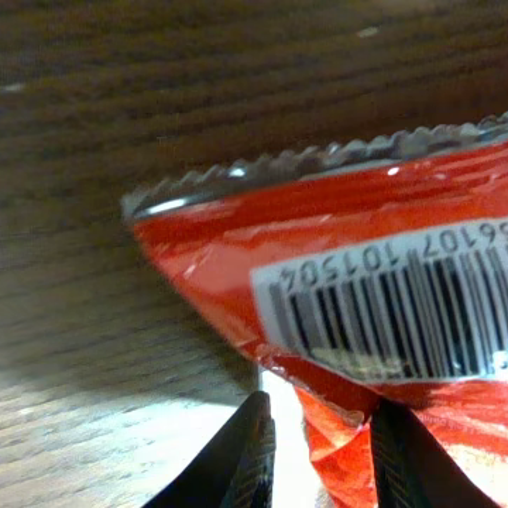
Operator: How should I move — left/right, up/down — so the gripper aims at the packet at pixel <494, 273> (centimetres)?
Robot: 2.8 centimeters right / 3.9 centimeters up
